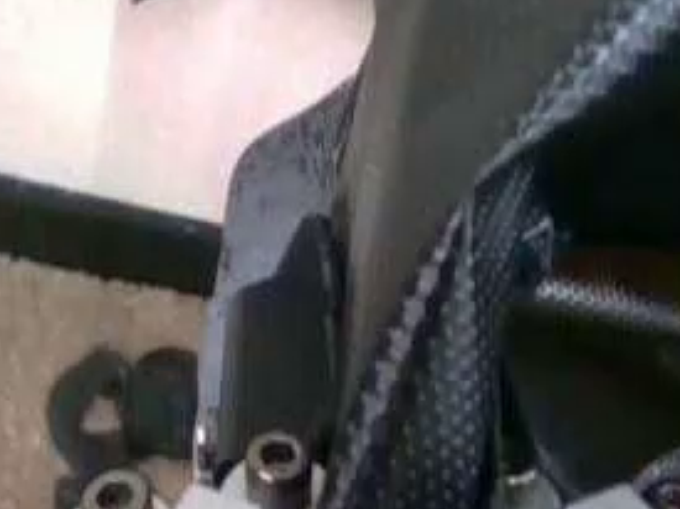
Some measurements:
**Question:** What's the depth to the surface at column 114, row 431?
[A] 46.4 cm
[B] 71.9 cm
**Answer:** [A] 46.4 cm

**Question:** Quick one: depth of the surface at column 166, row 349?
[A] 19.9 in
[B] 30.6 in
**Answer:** [A] 19.9 in

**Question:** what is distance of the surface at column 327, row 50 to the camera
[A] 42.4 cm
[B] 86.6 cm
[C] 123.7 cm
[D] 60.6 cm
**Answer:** [A] 42.4 cm

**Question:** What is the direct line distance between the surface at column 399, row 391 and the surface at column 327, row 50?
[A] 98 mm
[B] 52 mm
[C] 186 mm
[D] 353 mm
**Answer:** [D] 353 mm

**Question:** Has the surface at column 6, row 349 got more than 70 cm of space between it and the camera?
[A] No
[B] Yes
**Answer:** [A] No

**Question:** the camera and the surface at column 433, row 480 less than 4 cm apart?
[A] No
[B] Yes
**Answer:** [A] No

